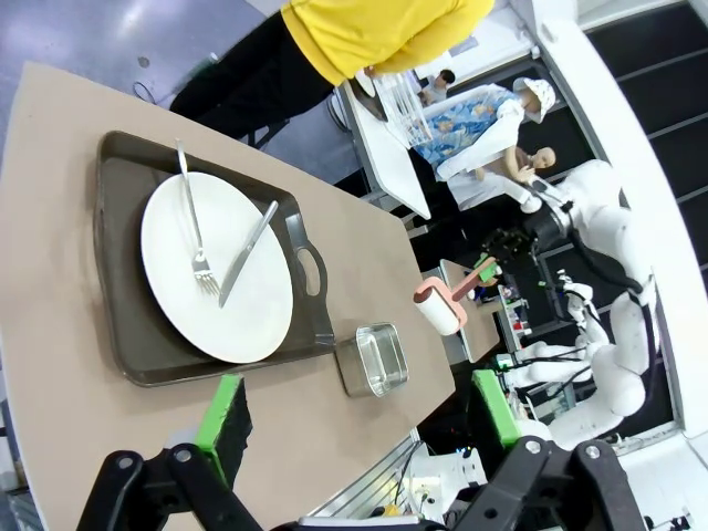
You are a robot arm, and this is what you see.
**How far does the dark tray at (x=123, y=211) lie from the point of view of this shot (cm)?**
about 39.6 centimeters

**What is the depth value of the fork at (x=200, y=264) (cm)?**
about 46.0 centimeters

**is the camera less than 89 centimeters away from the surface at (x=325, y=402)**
yes

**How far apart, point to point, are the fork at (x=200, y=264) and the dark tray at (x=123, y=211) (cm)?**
about 11.4 centimeters

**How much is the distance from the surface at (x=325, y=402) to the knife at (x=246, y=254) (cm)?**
about 26.2 centimeters

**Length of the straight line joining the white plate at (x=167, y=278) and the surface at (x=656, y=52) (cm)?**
about 522.7 centimeters

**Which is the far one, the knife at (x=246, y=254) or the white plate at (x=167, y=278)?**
the knife

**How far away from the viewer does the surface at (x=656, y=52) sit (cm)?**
about 313.9 centimeters

